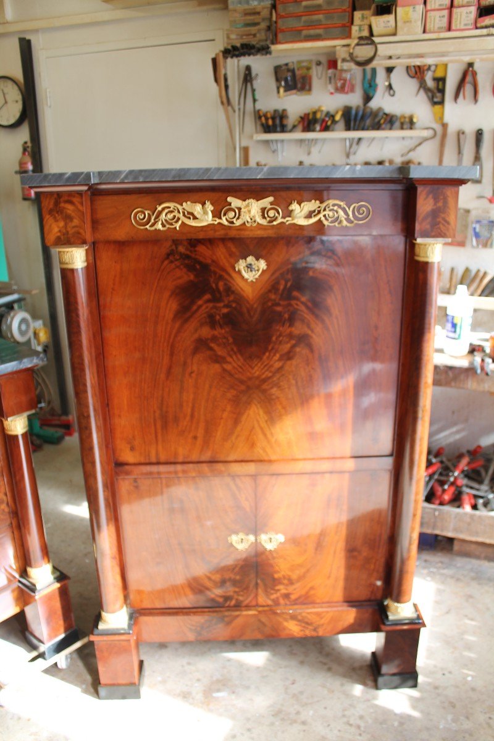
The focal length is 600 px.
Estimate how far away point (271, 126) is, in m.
2.572
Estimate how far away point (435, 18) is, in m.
2.174
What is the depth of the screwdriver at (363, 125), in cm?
248.8
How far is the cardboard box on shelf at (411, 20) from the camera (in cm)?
218.0
